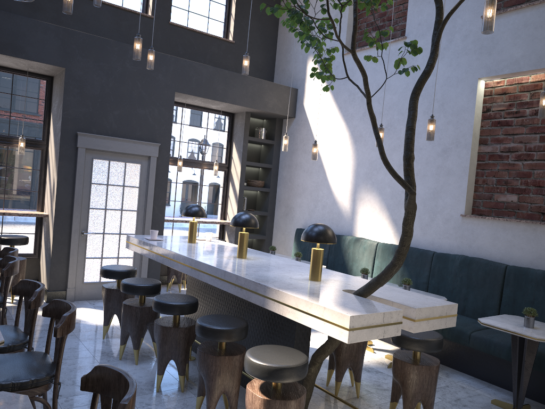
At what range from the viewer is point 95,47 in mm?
6162

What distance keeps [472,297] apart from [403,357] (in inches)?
82.6

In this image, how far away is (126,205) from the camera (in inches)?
259

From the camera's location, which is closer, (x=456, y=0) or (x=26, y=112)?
(x=456, y=0)

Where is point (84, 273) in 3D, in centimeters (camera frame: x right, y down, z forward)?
(-251, 86, 630)

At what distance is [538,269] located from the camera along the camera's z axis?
483 cm

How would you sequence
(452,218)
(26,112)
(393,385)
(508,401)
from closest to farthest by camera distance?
(393,385) → (508,401) → (452,218) → (26,112)

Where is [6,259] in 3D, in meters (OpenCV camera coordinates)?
(-2.49, 0.47, 4.43)

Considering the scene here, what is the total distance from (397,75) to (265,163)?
2987mm

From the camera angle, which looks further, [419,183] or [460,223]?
[419,183]

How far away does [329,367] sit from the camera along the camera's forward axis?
415 cm

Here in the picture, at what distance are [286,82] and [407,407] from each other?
632 centimetres

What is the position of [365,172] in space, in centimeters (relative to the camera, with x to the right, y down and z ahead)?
(134, -52, 681)

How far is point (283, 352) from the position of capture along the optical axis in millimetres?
2756

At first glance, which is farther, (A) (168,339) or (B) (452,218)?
(B) (452,218)

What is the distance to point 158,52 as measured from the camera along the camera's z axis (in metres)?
6.67

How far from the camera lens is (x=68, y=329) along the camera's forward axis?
274 cm

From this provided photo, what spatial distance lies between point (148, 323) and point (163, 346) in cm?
64

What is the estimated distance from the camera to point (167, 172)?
689cm

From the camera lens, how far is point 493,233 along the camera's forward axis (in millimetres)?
5231

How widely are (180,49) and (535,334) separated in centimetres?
640

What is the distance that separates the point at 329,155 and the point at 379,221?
4.83 ft

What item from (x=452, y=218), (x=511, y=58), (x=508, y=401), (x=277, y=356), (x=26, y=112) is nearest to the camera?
(x=277, y=356)
